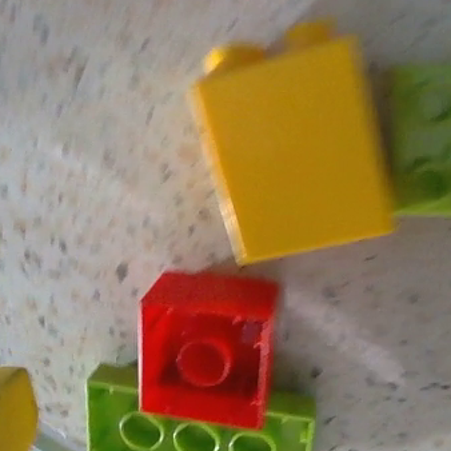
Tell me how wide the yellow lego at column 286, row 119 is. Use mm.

32 millimeters

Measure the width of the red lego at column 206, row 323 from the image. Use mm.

32 millimeters

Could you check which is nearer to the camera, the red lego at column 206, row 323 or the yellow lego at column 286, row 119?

the yellow lego

